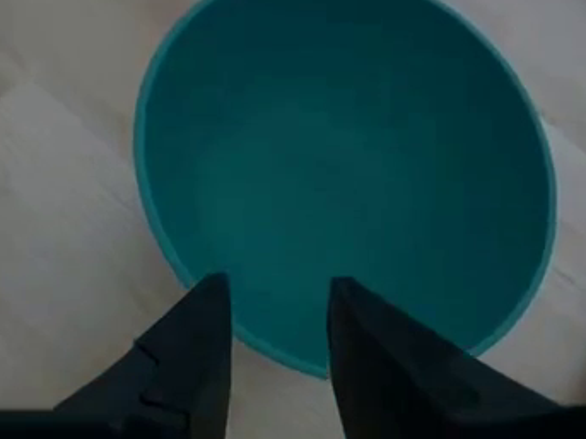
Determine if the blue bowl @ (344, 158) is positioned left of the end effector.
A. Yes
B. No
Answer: B
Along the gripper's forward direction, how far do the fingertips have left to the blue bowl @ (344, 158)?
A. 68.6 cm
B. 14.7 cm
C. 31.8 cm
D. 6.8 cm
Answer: B
